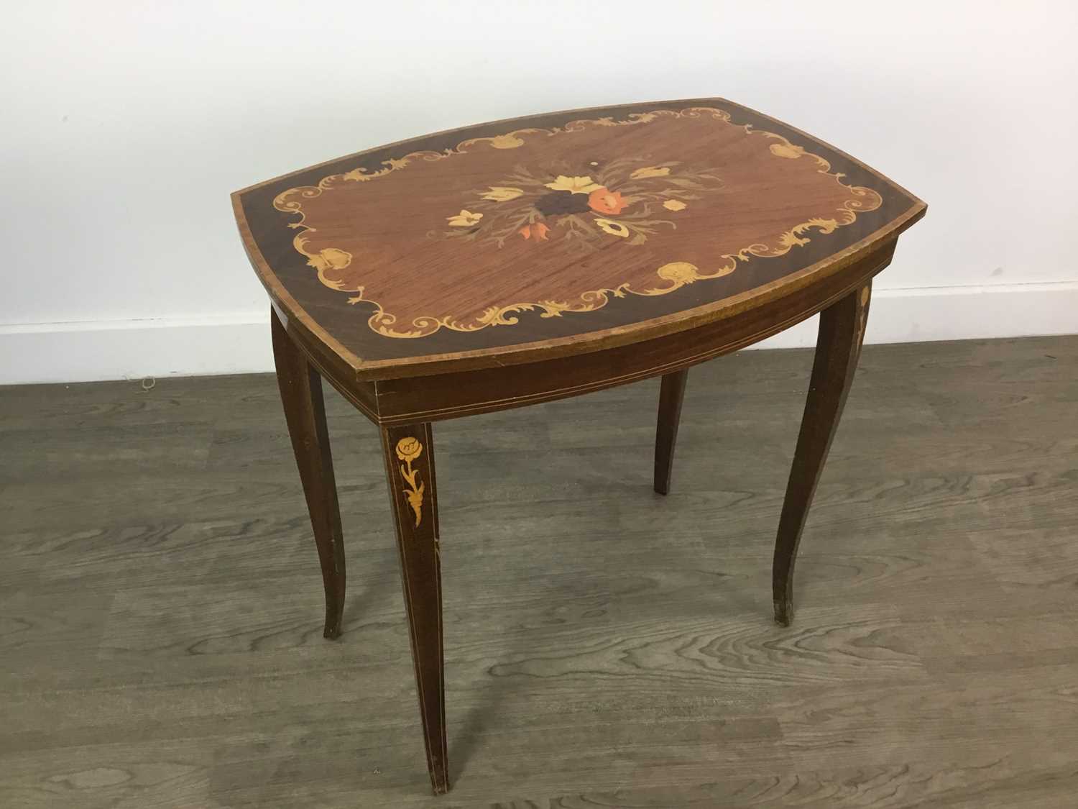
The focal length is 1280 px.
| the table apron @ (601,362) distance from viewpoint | 118.5 cm |
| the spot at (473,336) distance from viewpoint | 115.4 cm |
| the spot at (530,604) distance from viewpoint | 172.4 cm |
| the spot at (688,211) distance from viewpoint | 136.0 cm |
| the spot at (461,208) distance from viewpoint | 136.8 cm |
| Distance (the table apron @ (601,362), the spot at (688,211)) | 26.1 cm |
